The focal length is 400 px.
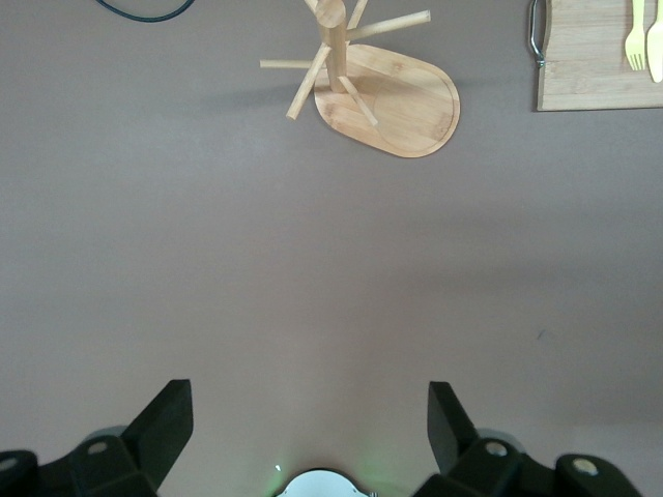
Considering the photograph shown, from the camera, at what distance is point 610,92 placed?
0.579 meters

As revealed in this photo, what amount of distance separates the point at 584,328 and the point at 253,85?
664mm

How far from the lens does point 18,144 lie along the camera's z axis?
628 mm

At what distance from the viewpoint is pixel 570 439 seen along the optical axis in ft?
2.324

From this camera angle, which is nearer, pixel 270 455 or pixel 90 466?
pixel 90 466

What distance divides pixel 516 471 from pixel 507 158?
0.596 meters

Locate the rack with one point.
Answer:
(395,99)

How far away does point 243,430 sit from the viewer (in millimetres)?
721

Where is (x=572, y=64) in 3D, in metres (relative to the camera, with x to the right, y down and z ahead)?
(0.341, -0.271, 0.571)

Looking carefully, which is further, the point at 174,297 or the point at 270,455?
the point at 270,455

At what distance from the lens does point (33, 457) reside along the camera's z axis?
10.1 cm

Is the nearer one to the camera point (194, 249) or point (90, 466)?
point (90, 466)

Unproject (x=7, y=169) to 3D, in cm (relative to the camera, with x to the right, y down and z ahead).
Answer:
(-52.3, -13.4, 63.6)

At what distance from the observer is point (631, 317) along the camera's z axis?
2.166ft

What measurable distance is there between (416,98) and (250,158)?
10.56 inches

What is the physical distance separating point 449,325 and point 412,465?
276 millimetres

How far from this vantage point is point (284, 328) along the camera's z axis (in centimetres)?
68.0

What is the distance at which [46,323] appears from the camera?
68.9 centimetres
